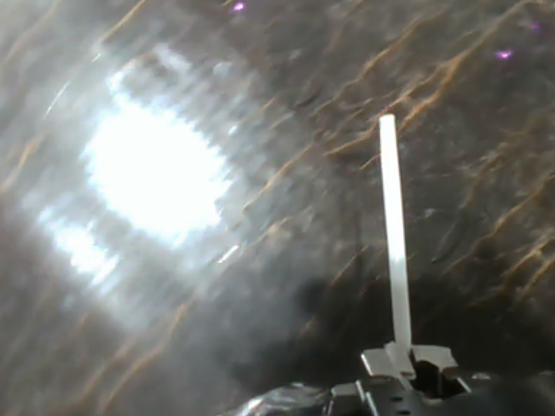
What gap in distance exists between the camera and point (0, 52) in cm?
44.1

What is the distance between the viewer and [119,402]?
443 millimetres

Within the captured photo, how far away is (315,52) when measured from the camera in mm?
460

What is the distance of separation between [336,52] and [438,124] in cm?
8.9

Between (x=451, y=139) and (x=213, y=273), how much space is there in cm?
19.4

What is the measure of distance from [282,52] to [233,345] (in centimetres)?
20.6

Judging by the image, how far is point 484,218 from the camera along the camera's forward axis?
468 millimetres

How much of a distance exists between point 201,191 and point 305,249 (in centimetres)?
8.3

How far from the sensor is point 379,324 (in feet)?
1.508

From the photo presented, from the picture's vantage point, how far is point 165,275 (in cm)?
44.7

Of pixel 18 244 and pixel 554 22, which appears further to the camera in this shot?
pixel 554 22

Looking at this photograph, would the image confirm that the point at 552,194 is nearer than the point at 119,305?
No

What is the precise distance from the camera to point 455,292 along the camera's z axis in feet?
1.526

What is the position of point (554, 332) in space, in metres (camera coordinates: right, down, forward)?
(0.201, 0.091, 0.471)

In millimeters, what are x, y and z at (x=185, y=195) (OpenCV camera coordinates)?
(-63, -8, 450)

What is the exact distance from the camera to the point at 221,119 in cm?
45.3

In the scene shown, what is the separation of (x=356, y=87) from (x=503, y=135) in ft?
0.370

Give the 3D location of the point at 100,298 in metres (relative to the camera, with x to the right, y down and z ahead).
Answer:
(-0.119, 0.061, 0.443)

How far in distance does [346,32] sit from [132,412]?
0.300 metres

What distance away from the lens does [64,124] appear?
0.443 m
